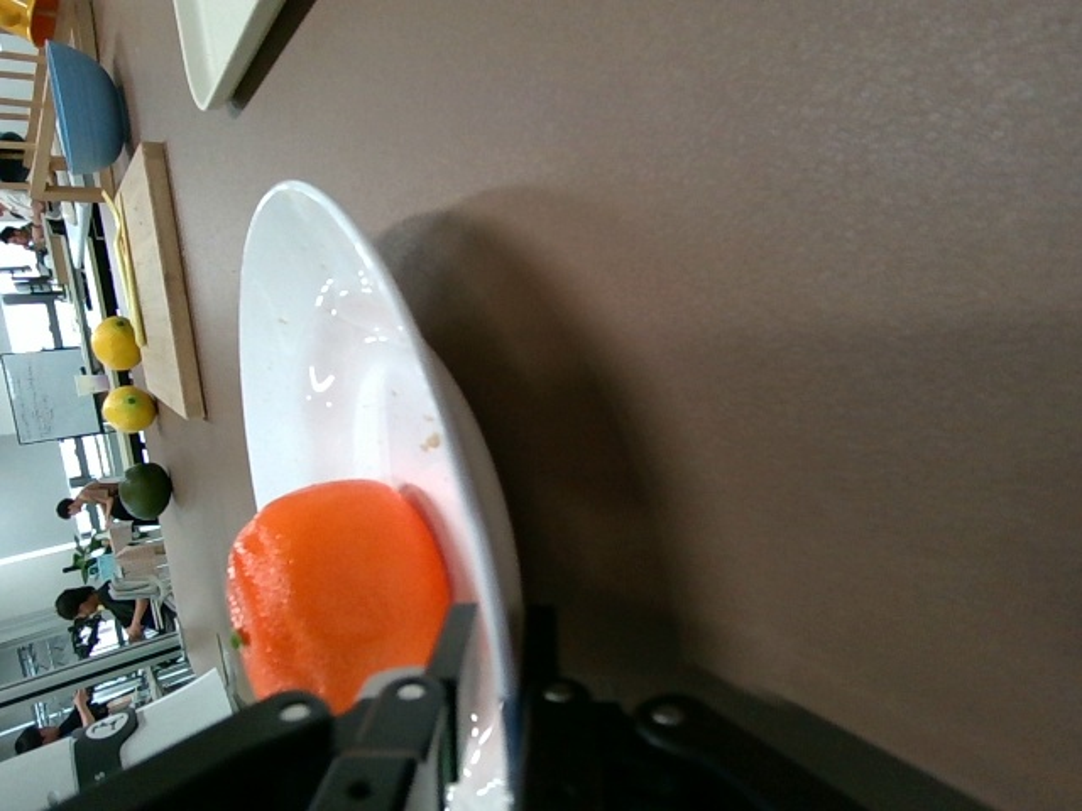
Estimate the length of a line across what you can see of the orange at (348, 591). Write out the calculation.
Actual size ≈ 5.7 cm
Opposite edges: (235, 629), (442, 560)
Size in the image = sqrt((442 - 235)^2 + (629 - 560)^2) = 218 px
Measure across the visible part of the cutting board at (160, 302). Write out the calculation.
Actual size ≈ 24.1 cm
Opposite edges: (137, 147), (177, 414)
Size in the image = sqrt((177 - 137)^2 + (414 - 147)^2) = 270 px
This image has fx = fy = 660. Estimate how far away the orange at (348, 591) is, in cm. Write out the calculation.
Depth = focal length * actual size / size in the image = 660 * 5.7 / 218 = 17.3 cm
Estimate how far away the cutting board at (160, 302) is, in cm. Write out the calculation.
Depth = focal length * actual size / size in the image = 660 * 24.1 / 270 = 58.9 cm
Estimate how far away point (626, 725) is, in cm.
11.5
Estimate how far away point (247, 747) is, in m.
0.101
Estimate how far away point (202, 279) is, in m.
0.501
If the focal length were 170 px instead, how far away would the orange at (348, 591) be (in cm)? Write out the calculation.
Depth = focal length * actual size / size in the image = 170 * 5.7 / 218 = 4.4 cm
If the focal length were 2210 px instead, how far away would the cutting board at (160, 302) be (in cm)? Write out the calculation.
Depth = focal length * actual size / size in the image = 2210 * 24.1 / 270 = 197.3 cm
